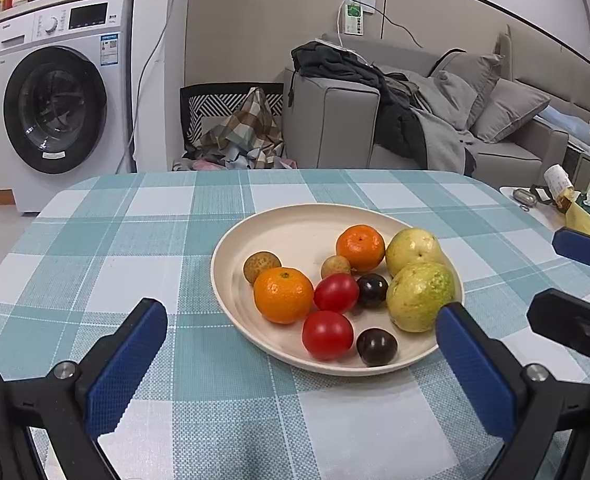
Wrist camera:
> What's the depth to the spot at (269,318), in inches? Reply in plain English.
Looking through the camera, the spot at (269,318) is about 8.2 inches away.
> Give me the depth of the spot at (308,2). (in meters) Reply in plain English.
The depth of the spot at (308,2) is 1.273 meters.
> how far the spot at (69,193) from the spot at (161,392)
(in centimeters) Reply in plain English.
The distance from the spot at (69,193) to the spot at (161,392) is 32.9 centimeters.
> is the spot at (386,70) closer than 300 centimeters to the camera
yep
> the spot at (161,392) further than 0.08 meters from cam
yep
